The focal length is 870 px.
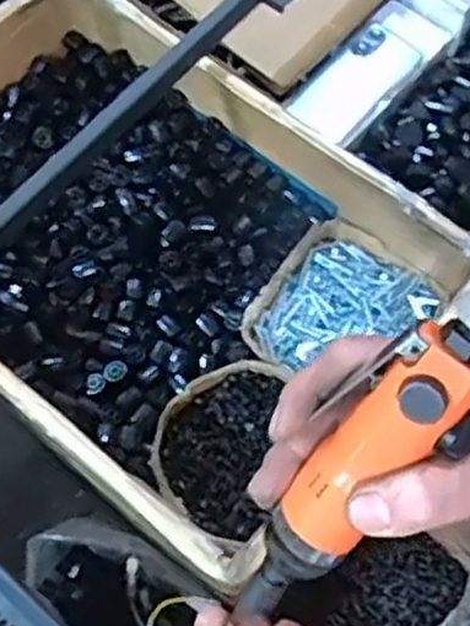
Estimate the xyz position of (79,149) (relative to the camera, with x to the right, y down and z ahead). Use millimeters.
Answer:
(-156, -164, 855)

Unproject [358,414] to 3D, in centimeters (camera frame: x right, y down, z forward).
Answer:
(5.3, 4.4, 38.0)

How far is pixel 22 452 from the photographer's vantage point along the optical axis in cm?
85.0

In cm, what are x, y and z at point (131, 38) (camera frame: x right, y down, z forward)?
(-10.5, -28.1, 87.2)

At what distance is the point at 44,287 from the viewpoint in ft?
2.698

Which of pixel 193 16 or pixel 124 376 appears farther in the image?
pixel 193 16

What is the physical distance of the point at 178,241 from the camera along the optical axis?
2.776 ft

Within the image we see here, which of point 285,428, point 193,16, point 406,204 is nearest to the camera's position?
point 285,428

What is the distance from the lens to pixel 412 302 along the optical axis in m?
0.809

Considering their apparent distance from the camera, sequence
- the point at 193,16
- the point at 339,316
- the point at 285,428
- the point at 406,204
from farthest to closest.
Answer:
the point at 193,16, the point at 339,316, the point at 406,204, the point at 285,428

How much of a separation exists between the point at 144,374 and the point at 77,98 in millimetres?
309

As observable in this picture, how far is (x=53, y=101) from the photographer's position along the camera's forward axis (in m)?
0.882

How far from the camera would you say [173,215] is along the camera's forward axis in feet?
2.771

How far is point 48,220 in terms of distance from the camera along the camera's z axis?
842mm

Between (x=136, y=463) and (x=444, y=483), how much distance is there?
435 millimetres

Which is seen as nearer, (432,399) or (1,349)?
(432,399)

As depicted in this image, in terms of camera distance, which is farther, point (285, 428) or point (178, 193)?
point (178, 193)

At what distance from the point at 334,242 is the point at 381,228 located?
57 millimetres

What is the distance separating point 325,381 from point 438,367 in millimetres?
56

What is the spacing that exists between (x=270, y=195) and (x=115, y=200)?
15.2 cm

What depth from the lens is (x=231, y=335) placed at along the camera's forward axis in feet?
2.626

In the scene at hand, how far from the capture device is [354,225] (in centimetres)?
82.3

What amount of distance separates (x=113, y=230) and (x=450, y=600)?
0.448m
